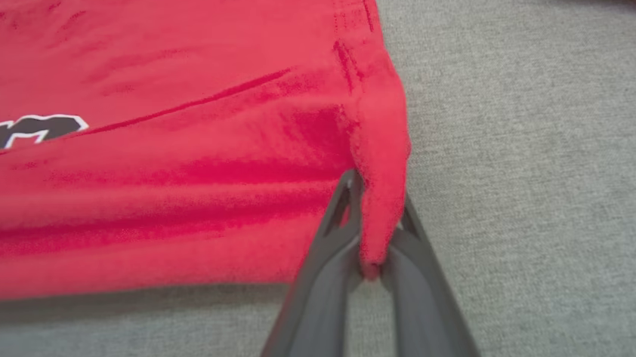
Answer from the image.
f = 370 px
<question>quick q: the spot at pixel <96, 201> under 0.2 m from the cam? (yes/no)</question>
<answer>Yes.</answer>
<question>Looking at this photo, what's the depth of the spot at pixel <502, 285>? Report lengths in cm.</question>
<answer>12.5</answer>
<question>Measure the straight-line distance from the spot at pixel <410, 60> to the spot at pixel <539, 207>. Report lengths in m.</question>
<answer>0.090</answer>
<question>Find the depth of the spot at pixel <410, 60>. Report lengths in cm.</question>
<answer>17.7</answer>
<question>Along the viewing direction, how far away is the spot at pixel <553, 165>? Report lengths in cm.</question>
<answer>13.9</answer>
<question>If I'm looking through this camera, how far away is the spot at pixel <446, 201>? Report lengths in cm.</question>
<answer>14.2</answer>
